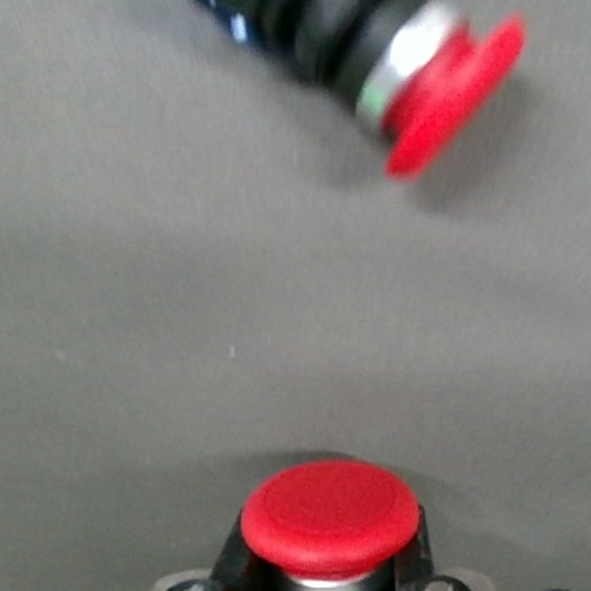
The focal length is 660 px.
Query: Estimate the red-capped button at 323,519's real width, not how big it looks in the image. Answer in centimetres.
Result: 3.7 cm
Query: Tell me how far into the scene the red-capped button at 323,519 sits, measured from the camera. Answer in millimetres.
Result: 132 mm
